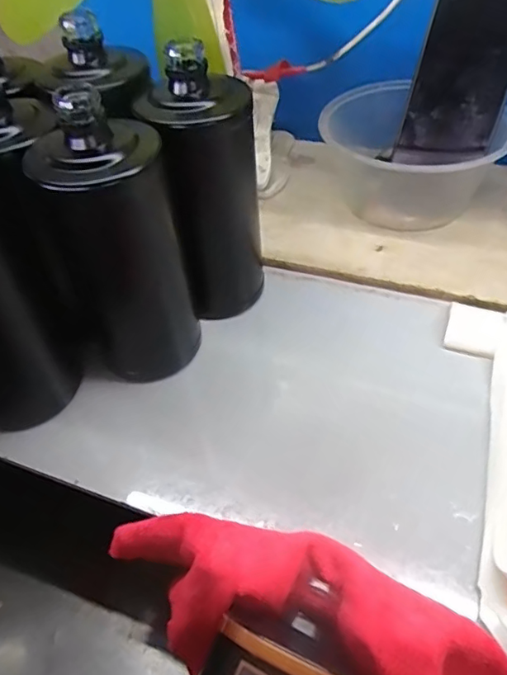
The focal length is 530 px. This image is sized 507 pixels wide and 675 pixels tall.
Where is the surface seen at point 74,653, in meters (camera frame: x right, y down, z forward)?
(-0.129, 0.229, 0.383)

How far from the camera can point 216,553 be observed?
0.280 metres

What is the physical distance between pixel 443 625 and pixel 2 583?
1.106ft

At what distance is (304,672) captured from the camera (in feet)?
0.803

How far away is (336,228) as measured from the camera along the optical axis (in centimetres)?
49.8

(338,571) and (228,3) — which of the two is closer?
(338,571)

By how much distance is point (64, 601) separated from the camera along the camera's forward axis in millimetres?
411

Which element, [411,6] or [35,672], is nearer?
[35,672]

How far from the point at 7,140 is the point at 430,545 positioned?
353mm

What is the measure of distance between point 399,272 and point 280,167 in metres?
0.195

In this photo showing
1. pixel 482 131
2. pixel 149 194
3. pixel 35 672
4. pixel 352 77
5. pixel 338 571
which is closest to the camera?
pixel 338 571

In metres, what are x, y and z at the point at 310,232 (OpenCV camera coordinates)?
(0.054, -0.099, 0.497)

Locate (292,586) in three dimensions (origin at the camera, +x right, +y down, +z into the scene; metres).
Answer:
(0.020, 0.130, 0.277)

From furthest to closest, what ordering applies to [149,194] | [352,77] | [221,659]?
1. [352,77]
2. [149,194]
3. [221,659]

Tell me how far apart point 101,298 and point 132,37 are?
21.8 cm

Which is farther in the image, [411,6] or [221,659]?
[411,6]

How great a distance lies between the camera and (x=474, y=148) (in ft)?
1.481

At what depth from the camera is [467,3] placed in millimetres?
407

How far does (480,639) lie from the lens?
25.7 centimetres

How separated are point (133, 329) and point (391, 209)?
27.9 cm

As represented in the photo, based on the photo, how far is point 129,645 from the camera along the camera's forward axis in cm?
38.4

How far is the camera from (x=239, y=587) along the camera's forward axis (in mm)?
272

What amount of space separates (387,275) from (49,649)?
0.391 meters
